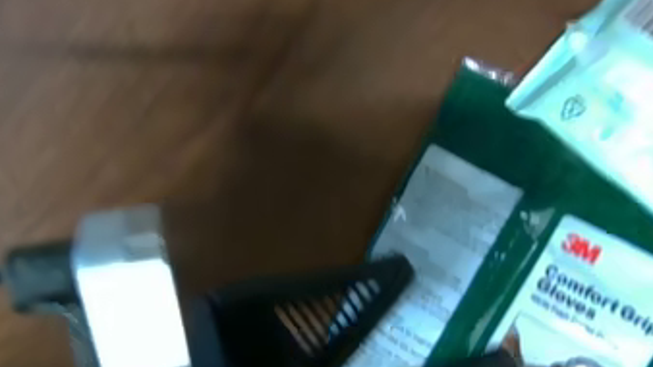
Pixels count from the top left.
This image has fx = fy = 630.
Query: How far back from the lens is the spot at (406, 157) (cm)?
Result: 31.8 cm.
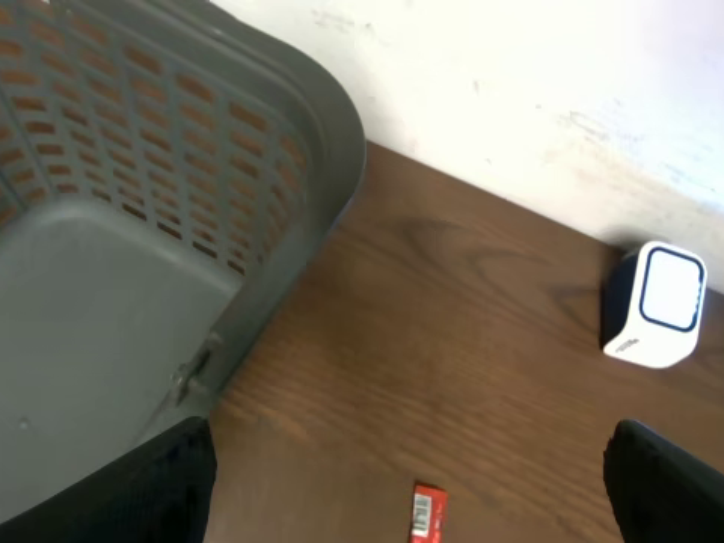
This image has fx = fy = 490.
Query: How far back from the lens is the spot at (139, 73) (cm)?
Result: 32.7 cm.
